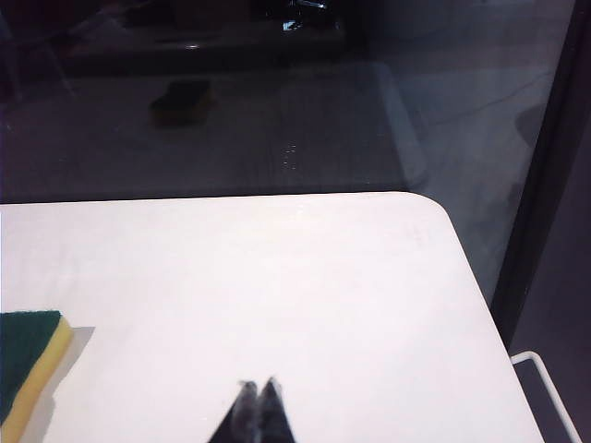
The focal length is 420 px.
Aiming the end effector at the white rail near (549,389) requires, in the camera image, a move down.
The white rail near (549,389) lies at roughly 298 millimetres from the camera.
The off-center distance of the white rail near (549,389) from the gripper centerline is 183 millimetres right.
